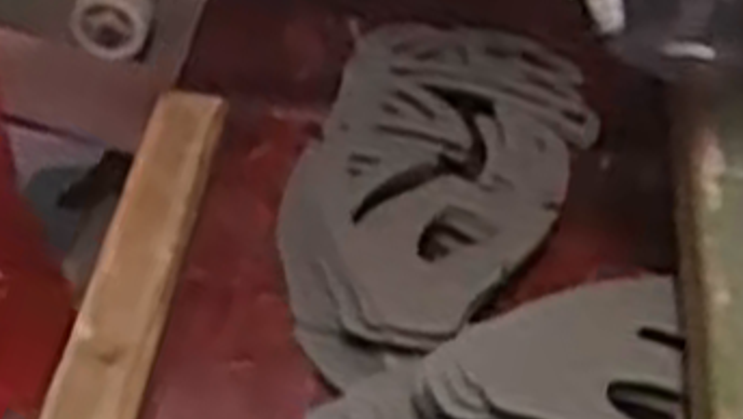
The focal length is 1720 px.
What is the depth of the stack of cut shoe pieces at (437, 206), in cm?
75.8
